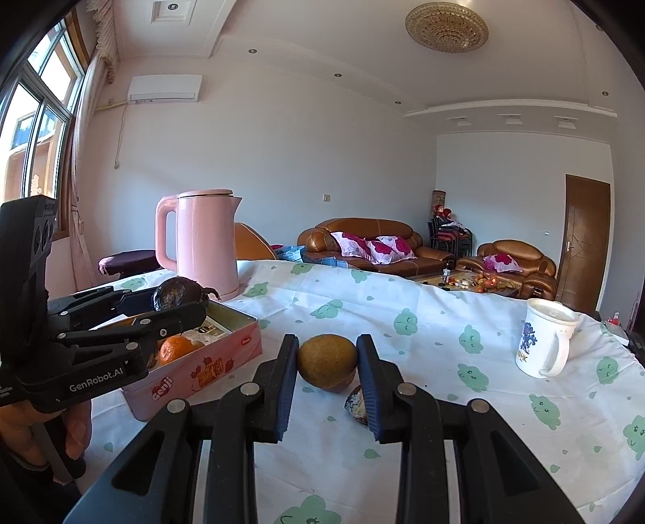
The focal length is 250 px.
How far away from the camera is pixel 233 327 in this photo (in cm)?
35.2

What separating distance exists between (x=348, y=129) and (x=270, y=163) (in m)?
1.287

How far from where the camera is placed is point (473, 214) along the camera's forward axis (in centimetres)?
371.4

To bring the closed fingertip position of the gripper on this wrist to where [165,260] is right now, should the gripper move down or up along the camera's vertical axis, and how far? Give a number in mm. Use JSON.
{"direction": "up", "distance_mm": 76}

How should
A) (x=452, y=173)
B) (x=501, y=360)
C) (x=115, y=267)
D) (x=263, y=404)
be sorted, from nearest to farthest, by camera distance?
(x=263, y=404), (x=501, y=360), (x=115, y=267), (x=452, y=173)

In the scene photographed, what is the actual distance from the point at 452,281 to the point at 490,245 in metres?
2.139

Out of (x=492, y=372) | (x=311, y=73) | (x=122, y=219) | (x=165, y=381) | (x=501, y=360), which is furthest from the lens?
(x=311, y=73)

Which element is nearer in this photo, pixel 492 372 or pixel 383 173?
pixel 492 372

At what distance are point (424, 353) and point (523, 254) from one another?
3648mm

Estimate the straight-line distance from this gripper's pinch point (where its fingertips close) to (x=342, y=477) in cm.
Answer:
11.9

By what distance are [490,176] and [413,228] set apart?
1.759 m

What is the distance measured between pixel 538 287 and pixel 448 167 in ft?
9.336

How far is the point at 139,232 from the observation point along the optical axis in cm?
191.6

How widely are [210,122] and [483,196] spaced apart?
13.868 ft

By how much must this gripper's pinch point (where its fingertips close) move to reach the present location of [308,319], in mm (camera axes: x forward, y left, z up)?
(298, 31, -37)

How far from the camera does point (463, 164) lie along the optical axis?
3.704m

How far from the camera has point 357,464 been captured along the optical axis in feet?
0.516

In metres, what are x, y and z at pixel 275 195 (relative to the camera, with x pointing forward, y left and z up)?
(2.671, 0.563, 0.932)

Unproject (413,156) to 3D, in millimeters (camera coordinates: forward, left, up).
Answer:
(3777, -1541, 2132)

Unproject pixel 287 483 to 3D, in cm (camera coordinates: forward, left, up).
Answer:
(13.6, 2.8, -15.4)

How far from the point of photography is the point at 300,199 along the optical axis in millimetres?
2851

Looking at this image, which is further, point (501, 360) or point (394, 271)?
point (394, 271)

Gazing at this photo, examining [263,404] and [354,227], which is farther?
[354,227]

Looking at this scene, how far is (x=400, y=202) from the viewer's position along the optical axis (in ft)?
12.434

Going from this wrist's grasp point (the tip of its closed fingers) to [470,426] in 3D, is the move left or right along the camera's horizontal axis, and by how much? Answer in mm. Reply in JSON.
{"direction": "right", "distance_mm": 43}

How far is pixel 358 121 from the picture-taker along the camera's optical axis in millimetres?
3023

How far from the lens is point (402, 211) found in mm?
3854
